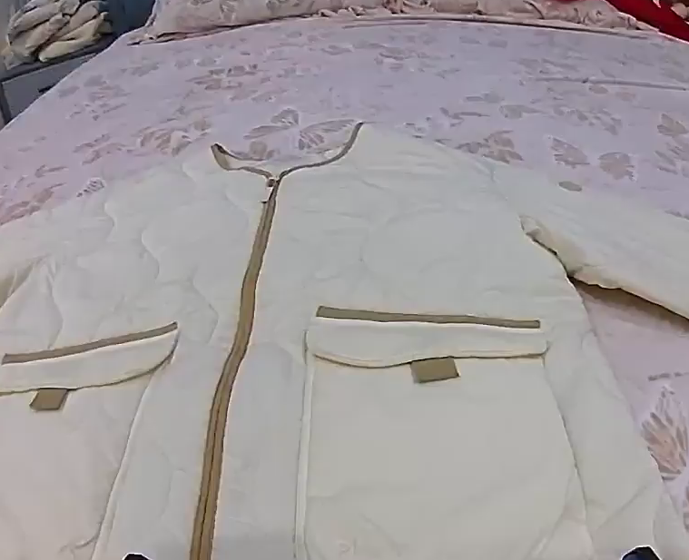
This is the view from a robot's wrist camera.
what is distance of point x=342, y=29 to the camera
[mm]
1277 millimeters.
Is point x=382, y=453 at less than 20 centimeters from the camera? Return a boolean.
False
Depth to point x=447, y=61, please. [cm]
102.3 centimeters.
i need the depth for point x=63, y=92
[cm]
116.5 centimeters.
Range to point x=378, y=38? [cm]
118.3 centimeters.
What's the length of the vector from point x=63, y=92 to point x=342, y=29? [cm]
66.3 centimeters.
